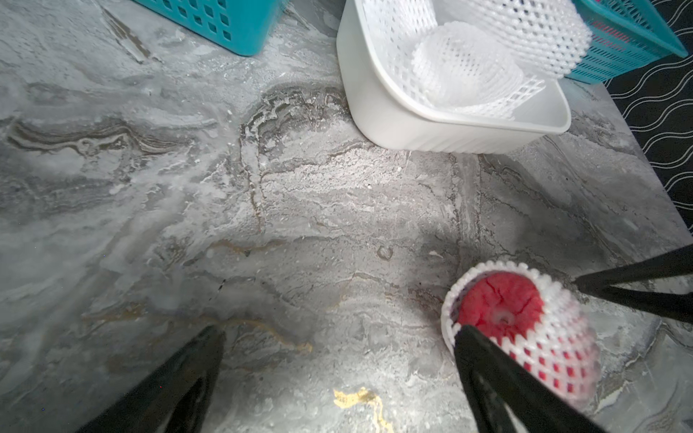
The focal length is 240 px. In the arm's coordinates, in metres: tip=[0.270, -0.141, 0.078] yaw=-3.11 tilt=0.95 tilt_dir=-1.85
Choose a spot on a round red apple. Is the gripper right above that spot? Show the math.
Round red apple: at (498, 299)
Where the gripper would land: (300, 334)
Gap right in the picture: about 0.109 m
Gap up in the picture: about 0.018 m
Picture right, in the arm's axes = (cos(yaw), sin(yaw)) = (cos(-3.11), sin(-3.11)) = (-1.000, -0.032)
Picture up, in the arm's axes = (-sin(yaw), cos(yaw)) = (0.032, -1.000)
Move = gap right * picture right + gap up * picture up = 0.109 * (-1.000, -0.032) + 0.018 * (0.032, -1.000) = (-0.108, -0.021) m
Goal = tip + move = (0.270, -0.141) + (-0.108, -0.021) = (0.162, -0.162) m
Length of the move = sqrt((-0.108)^2 + (-0.021)^2) = 0.110 m
Lined up (within 0.02 m)? 0.110 >= 0.02, so no
